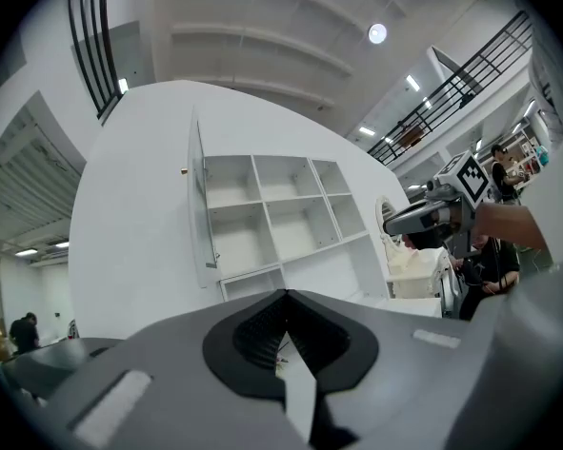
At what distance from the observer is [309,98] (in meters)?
3.459

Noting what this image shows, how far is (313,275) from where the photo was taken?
93.6cm

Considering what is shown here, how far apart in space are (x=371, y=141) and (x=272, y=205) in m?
6.453

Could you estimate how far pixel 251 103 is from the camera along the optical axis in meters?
1.311

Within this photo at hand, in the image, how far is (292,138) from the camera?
4.282ft

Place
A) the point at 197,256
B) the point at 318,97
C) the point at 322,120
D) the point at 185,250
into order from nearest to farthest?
the point at 197,256, the point at 185,250, the point at 318,97, the point at 322,120

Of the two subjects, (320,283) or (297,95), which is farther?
(297,95)

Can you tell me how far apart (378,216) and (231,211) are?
1.481 m

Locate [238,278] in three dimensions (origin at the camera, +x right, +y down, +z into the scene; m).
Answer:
(-0.178, 0.222, 0.564)

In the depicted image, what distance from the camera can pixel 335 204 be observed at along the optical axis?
1.082 metres

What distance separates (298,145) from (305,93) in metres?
3.831

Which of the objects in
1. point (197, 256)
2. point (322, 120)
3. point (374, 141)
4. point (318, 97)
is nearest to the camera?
point (197, 256)

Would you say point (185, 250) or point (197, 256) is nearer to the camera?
point (197, 256)

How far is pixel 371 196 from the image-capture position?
1502 mm

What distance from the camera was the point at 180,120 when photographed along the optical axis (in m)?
0.926

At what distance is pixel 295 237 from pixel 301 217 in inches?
6.43

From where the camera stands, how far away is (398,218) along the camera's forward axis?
0.192 metres

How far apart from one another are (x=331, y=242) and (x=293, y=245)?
250 mm

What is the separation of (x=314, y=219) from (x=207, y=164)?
30.01 inches

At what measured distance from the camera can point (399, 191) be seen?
1.918m

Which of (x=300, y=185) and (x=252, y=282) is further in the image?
(x=300, y=185)

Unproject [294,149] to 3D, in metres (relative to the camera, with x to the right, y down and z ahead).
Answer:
(0.124, -0.709, 1.253)

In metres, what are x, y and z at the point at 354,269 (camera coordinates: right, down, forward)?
(0.600, 0.369, 1.072)
